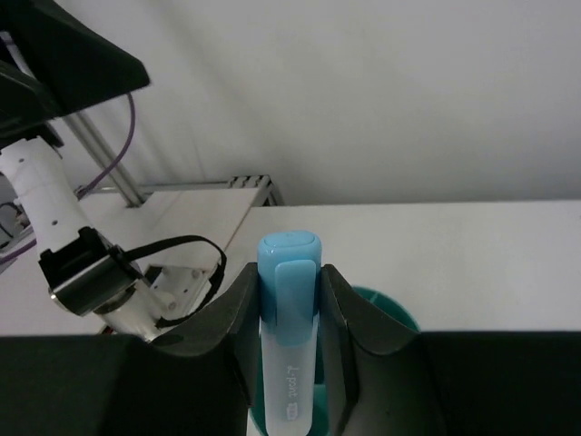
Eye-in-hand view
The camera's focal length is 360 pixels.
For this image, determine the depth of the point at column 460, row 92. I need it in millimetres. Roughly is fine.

482 mm

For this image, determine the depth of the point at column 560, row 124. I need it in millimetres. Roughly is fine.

464 mm

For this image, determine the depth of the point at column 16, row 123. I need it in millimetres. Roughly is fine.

142 mm

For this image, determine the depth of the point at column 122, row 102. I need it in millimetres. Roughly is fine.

709 mm

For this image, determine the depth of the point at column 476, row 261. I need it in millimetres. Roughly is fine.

421 mm

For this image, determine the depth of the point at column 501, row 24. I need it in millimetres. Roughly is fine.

415 mm

